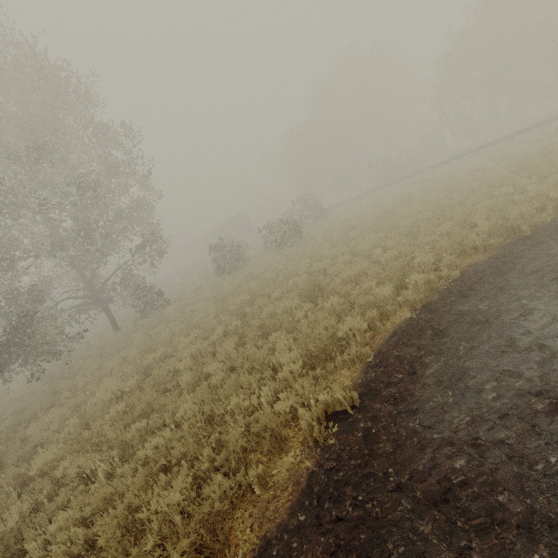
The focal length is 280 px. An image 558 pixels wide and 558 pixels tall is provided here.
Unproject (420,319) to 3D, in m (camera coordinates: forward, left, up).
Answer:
(5.79, -2.94, -0.84)

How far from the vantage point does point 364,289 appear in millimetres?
7879

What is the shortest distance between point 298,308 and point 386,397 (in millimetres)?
4586

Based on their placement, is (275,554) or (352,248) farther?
(352,248)

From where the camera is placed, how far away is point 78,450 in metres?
6.46

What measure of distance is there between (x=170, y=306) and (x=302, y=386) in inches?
615

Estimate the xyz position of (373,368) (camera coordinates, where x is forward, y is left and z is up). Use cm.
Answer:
(505, -171, -162)

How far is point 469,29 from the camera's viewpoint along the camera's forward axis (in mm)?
25594

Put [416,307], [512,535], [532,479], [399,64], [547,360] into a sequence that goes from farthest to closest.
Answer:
[399,64] → [416,307] → [547,360] → [532,479] → [512,535]

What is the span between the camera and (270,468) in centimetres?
404

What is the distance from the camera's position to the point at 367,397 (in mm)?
4488

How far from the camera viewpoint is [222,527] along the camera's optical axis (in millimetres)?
3533

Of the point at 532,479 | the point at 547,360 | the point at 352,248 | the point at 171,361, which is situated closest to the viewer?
the point at 532,479

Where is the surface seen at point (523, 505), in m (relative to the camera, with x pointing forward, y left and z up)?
(2.52, -2.21, -2.05)

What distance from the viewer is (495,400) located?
3531mm

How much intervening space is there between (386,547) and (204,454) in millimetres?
2741

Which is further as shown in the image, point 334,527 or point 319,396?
point 319,396

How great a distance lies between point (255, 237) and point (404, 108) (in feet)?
103

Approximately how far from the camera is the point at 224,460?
4.36 meters

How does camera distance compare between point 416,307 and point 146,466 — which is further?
point 416,307

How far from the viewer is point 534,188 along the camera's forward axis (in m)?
8.89
